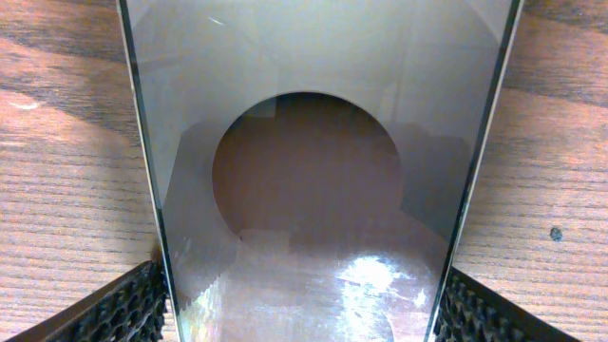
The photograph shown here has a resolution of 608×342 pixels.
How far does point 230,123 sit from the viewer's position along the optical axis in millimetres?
72

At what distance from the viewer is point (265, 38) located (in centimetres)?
6.4

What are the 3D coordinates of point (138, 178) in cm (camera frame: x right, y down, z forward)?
(-4.6, 0.2, 8.5)

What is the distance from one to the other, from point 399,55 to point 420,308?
74 millimetres

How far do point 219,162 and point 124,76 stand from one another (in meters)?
0.031

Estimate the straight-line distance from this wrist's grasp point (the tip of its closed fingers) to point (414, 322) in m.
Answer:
0.037

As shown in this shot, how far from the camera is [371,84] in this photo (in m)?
0.068

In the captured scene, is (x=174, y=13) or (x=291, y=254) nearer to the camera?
(x=174, y=13)

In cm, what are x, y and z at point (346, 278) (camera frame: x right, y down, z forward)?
(1.2, 3.1, 9.0)

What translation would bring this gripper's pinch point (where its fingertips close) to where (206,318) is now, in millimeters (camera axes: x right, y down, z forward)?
(-30, 13, 1)

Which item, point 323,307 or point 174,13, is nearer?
point 174,13

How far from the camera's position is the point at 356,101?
70mm

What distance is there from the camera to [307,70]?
2.64 inches

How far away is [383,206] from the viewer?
8.1 cm

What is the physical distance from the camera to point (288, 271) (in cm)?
8.9

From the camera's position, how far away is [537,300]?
3.90 inches

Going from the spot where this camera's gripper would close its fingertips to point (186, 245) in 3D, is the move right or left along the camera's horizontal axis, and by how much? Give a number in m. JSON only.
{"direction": "left", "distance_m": 0.033}

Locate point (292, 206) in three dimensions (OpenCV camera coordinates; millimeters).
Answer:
(-4, 9, 81)

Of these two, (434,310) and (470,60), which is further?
(434,310)

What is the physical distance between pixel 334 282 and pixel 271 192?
3.4cm

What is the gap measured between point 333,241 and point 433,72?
0.161 feet

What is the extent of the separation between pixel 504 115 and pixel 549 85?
0.012 meters

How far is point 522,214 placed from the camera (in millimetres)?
87
